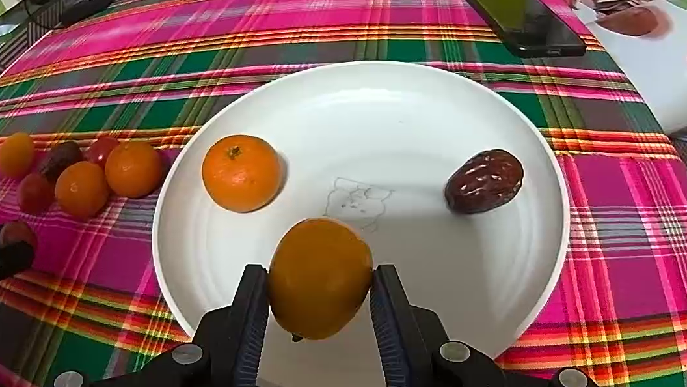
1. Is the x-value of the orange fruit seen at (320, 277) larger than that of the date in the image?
no
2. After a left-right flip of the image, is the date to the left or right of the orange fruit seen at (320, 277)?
left
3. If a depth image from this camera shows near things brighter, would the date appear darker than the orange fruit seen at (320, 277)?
yes
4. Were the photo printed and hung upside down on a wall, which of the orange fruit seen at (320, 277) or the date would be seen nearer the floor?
the date
